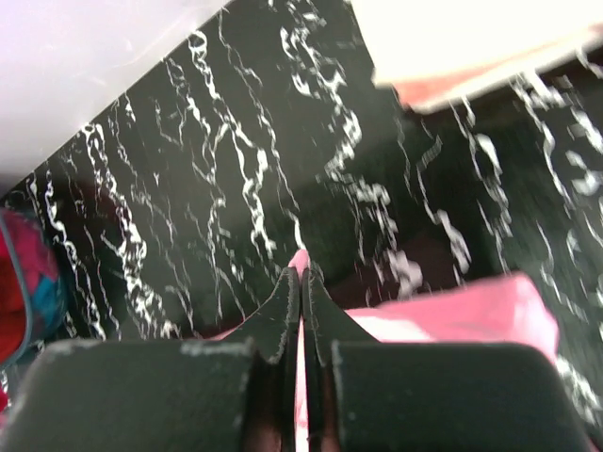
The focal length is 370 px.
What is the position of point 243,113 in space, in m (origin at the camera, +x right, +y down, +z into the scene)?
(-0.070, -0.132, 0.417)

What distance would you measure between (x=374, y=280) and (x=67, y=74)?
1.387ft

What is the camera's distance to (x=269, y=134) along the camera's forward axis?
40.4 cm

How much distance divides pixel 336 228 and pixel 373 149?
86 mm

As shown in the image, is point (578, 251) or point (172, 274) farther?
point (172, 274)

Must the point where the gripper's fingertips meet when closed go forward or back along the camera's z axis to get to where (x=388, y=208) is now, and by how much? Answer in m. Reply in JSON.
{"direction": "forward", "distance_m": 0.205}

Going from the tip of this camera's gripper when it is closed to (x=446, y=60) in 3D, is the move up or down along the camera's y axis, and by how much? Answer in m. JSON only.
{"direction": "up", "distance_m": 0.132}

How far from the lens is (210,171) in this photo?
44.0 cm

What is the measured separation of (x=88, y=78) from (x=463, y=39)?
429 mm

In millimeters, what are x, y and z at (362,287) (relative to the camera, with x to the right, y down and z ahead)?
(57, 57, 368)

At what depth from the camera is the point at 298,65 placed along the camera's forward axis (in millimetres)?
387

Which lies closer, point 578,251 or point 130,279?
point 578,251

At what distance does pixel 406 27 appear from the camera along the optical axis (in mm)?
241

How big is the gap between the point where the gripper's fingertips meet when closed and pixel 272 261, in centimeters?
26.3

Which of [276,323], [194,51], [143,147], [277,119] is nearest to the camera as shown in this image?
[276,323]

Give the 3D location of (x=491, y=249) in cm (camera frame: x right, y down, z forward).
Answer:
(16.1, 1.7, 31.9)

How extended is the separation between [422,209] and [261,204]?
0.173 meters

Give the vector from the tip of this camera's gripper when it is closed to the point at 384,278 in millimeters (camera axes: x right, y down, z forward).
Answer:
(79, 27, 209)

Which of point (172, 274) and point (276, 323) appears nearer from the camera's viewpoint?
point (276, 323)

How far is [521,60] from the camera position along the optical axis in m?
0.270

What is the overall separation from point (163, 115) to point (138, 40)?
8.6 centimetres

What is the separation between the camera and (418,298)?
0.345 meters

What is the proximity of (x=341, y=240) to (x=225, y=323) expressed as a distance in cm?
17.8

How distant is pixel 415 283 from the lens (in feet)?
1.137

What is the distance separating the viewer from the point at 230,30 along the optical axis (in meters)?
0.420

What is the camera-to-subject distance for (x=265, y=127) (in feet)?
1.333

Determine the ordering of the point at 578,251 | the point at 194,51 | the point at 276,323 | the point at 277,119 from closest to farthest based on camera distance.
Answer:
the point at 276,323
the point at 578,251
the point at 277,119
the point at 194,51
